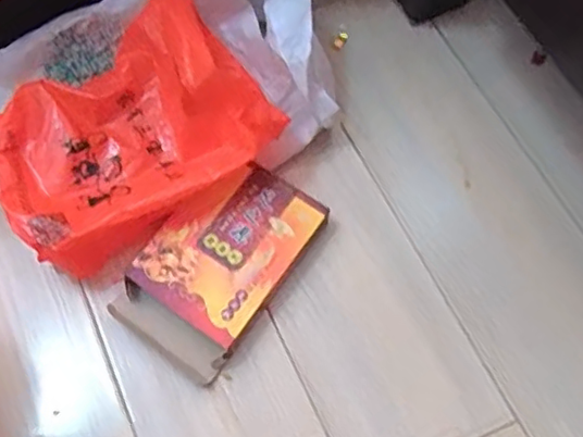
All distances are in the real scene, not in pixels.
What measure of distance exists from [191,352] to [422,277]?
7.76 inches

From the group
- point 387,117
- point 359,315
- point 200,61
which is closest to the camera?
point 200,61

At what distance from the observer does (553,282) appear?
54.5 cm

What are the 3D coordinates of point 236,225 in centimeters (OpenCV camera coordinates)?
(-4.4, 0.6, 51.8)

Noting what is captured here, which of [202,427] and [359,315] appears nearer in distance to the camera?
[202,427]

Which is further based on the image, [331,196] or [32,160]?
[331,196]

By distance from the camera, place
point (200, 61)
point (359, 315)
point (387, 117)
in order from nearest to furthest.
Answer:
point (200, 61) < point (359, 315) < point (387, 117)

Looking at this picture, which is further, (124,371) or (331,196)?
(331,196)

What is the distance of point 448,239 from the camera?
55.7cm

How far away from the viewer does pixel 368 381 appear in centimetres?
51.2

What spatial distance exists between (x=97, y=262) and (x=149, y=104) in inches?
5.58

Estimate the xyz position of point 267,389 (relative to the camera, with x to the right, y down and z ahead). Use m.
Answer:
(-0.019, 0.131, 0.501)

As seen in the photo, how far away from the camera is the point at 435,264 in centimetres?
55.1

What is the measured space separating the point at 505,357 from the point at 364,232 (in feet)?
0.470

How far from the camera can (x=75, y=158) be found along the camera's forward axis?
0.506 meters

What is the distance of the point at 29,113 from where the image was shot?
501mm

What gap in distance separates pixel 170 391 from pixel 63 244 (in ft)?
0.452

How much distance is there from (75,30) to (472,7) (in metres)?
0.360

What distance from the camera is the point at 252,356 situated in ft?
1.670

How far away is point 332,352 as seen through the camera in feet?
1.702

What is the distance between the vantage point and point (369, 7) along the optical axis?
2.081 feet

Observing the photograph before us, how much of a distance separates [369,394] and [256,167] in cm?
20.0

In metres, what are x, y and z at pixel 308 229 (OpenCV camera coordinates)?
(0.013, 0.009, 0.520)
